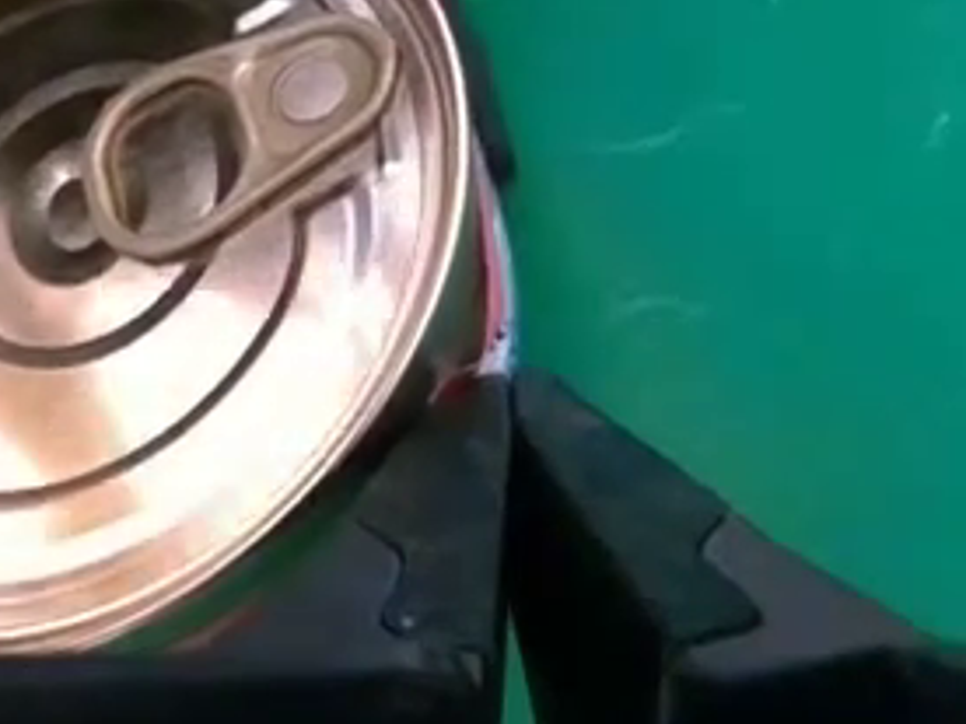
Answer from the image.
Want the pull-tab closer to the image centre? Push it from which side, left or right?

left

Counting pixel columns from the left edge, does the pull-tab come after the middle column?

no

